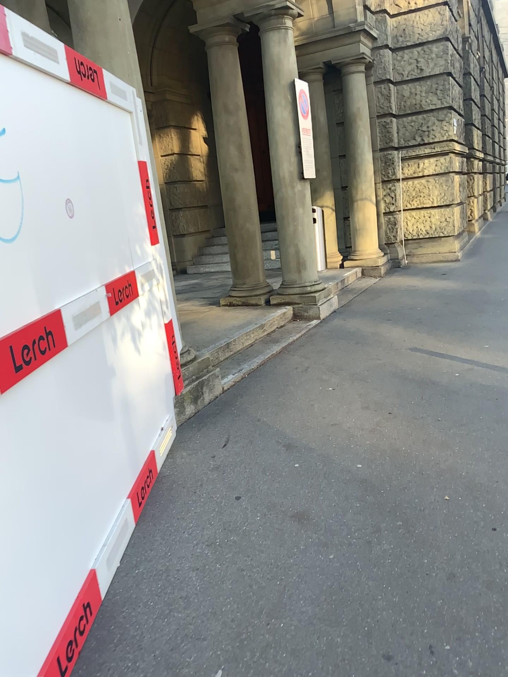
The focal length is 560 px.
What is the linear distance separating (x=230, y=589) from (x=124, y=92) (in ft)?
8.70

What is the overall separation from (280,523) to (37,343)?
53.6 inches

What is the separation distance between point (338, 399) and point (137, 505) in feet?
5.52

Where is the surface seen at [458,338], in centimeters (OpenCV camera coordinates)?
(179, 6, 490)

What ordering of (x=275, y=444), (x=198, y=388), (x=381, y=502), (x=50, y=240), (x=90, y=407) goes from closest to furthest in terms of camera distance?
(x=50, y=240)
(x=90, y=407)
(x=381, y=502)
(x=275, y=444)
(x=198, y=388)

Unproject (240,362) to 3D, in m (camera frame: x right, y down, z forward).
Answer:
(-0.10, 0.27, 4.84)

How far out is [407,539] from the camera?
2.33m

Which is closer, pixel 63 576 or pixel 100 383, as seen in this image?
pixel 63 576

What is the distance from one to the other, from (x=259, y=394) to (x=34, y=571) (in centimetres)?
255

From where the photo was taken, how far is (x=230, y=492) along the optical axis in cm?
285

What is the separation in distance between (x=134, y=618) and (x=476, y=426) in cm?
219

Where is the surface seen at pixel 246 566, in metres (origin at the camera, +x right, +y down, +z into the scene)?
(-0.03, 0.95, 2.27)

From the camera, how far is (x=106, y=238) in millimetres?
2670

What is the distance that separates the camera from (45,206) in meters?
2.02

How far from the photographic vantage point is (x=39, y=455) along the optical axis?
6.00 ft

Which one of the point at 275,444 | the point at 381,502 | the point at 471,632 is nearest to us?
the point at 471,632

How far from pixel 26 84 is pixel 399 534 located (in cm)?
225

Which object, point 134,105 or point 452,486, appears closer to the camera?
point 452,486

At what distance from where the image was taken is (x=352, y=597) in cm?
204

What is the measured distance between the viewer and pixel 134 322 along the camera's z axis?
9.94ft

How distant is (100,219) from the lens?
8.58ft

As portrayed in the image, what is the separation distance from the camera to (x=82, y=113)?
2.48 m
